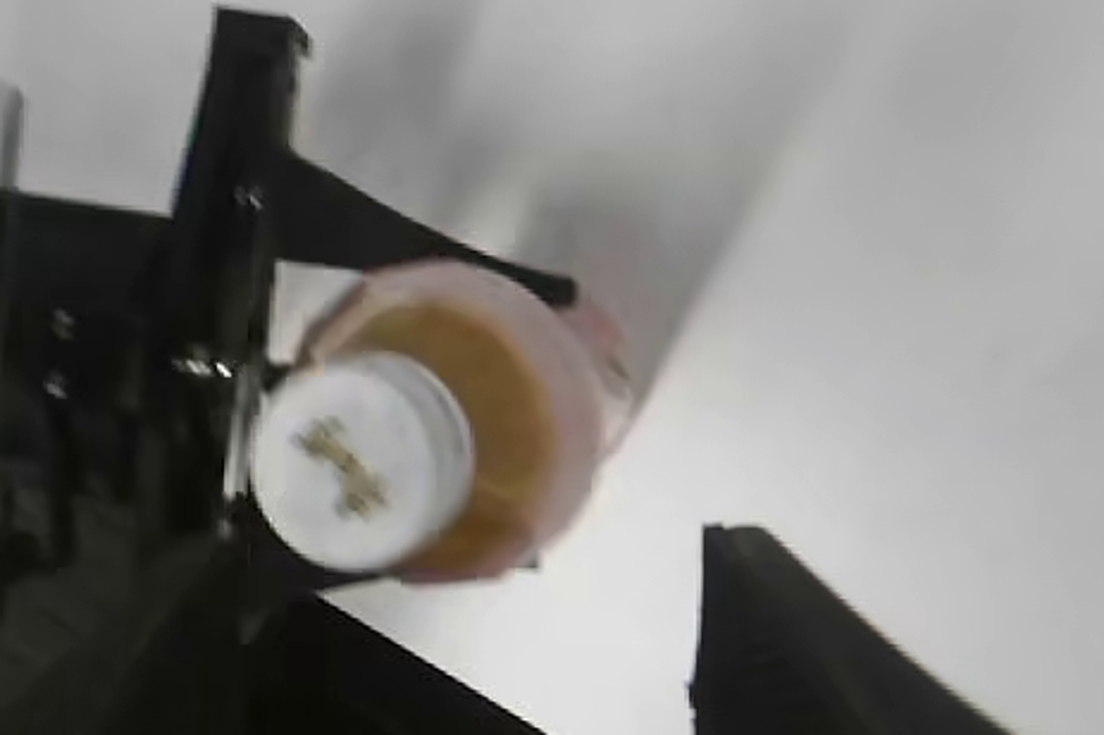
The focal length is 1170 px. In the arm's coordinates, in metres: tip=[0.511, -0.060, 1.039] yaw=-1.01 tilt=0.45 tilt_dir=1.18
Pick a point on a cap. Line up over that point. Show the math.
Cap: pixel (361, 454)
Where the gripper would land: (611, 469)
Gap right in the image ≈ -0.026 m
Gap up in the image ≈ 0.012 m
Image right, in the arm's axes = (cos(yaw), sin(yaw)) = (cos(-1.01), sin(-1.01)) = (0.532, -0.847)
Image up, in the arm's axes = (-sin(yaw), cos(yaw)) = (0.847, 0.532)
Move = gap right × image right + gap up × image up = -0.026 × (0.532, -0.847) + 0.012 × (0.847, 0.532) = (-0.004, 0.028) m
Target = tip + move = (0.511, -0.060) + (-0.004, 0.028) = (0.507, -0.032) m
Length of the move = √((-0.004)² + 0.028²) = 0.028 m
Lined up before moving (within 0.02 m)? 0.028 ≥ 0.02, so no
